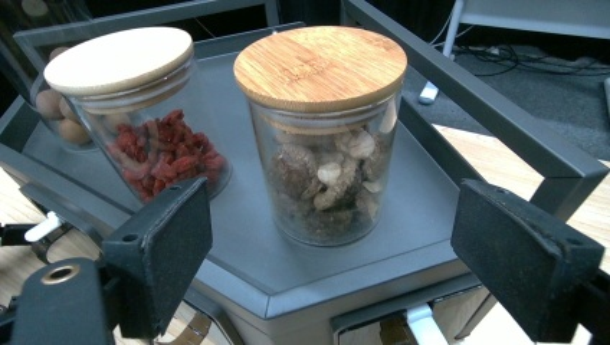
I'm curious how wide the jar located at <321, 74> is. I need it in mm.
approx. 58 mm
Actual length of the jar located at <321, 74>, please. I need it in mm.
approx. 103 mm
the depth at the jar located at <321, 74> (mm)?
approx. 112 mm
